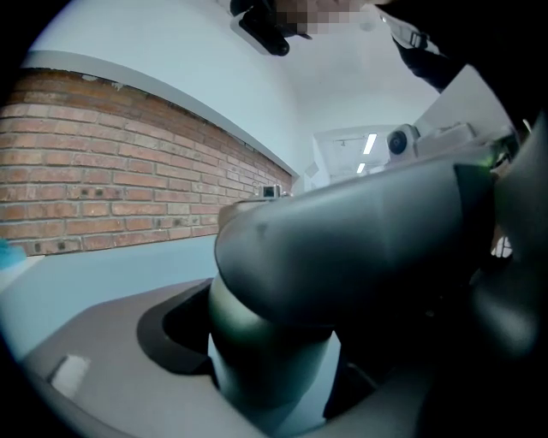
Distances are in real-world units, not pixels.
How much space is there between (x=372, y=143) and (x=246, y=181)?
12.110ft

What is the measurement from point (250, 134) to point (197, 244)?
739mm

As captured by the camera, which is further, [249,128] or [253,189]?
[253,189]

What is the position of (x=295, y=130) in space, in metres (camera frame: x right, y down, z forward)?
(0.332, -1.231, 1.556)

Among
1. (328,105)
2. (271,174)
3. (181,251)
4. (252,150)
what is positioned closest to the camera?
(181,251)

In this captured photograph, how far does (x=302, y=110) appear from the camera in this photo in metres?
1.670

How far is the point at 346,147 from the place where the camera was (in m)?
3.080

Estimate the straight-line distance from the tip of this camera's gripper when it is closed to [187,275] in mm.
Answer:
603

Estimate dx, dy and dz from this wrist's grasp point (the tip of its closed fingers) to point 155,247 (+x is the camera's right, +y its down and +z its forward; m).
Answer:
(-0.471, 0.057, 0.301)

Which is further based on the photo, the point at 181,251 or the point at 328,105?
the point at 328,105

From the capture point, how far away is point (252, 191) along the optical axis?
101.1 centimetres

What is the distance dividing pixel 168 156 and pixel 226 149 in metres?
0.384

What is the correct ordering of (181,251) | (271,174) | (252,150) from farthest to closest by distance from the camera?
(271,174), (252,150), (181,251)

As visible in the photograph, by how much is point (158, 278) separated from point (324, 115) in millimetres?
2442

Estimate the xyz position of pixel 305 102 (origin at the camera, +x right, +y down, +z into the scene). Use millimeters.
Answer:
(544, -1912, 1636)

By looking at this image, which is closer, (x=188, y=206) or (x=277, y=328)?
(x=277, y=328)

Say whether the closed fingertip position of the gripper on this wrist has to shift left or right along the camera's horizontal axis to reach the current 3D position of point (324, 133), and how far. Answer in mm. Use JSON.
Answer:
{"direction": "right", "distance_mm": 767}

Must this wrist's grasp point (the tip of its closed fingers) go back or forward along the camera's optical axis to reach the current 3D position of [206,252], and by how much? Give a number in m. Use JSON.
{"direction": "forward", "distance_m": 0.510}

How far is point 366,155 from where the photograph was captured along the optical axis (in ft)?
10.838

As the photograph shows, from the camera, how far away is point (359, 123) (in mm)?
1312

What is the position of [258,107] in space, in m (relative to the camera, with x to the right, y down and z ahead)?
(-0.102, -0.864, 0.806)

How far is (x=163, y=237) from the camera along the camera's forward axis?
0.467 meters

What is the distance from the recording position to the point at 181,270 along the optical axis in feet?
1.606

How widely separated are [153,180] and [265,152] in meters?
0.838

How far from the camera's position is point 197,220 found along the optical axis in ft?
2.017

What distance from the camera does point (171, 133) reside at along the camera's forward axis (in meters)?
0.447

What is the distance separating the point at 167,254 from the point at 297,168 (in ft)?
5.229
